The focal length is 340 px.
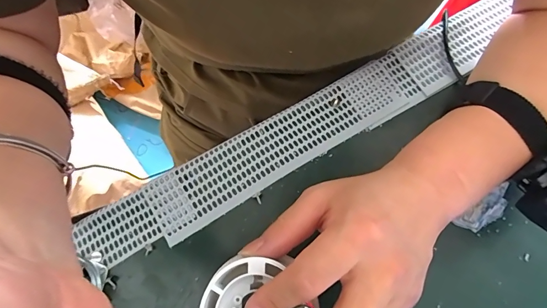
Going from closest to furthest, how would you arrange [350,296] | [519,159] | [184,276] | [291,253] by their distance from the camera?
[350,296], [291,253], [519,159], [184,276]

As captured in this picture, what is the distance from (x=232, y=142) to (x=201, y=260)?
0.311 feet

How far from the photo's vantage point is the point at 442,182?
0.655 ft

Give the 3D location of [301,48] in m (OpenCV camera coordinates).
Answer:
(0.019, -0.073, 0.232)

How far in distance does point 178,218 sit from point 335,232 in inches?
6.04

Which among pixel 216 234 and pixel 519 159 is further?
pixel 216 234

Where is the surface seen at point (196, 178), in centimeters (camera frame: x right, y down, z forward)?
(-6.2, 2.0, 28.2)

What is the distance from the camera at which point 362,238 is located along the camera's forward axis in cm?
15.8

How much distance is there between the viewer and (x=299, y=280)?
15.2 centimetres

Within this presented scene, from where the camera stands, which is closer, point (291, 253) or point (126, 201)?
point (291, 253)

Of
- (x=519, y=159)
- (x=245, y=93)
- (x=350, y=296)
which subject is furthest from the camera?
(x=245, y=93)

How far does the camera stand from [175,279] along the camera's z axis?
261 millimetres

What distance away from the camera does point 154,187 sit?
0.281m

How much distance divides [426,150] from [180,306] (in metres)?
0.201

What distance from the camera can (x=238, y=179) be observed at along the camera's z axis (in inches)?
11.06

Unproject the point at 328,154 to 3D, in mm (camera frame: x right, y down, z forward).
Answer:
(45, 1, 281)

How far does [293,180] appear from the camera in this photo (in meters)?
0.277

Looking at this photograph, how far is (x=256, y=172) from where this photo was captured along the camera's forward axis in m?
0.281

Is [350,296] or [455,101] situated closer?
[350,296]

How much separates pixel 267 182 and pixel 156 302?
0.384 ft

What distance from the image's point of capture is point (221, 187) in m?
0.280

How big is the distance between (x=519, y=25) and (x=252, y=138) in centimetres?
22.3

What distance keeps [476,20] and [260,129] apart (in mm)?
224
